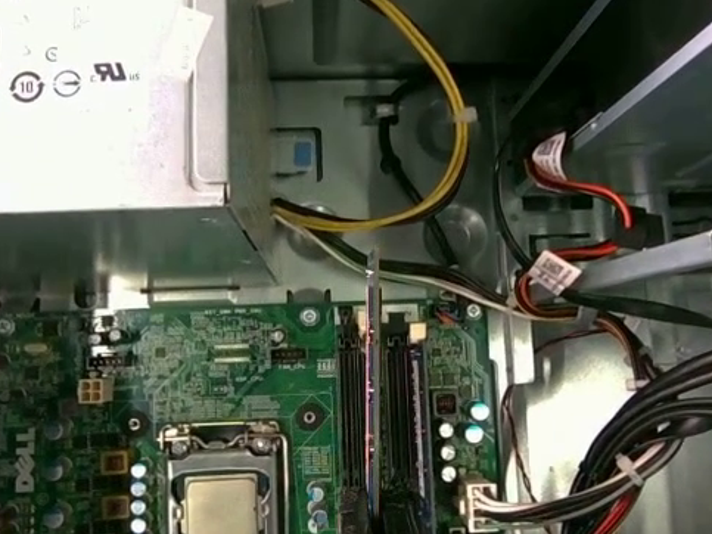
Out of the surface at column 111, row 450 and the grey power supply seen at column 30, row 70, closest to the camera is the grey power supply seen at column 30, row 70.
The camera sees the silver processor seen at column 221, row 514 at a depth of 237 mm.
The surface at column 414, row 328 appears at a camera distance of 243 mm.
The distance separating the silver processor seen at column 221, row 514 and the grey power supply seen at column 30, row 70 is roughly 186 mm.
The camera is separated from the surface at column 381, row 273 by 258 mm.
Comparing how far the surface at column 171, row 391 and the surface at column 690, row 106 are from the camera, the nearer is the surface at column 690, row 106.
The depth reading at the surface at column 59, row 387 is 246 mm.
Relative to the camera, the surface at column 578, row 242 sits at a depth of 274 mm.
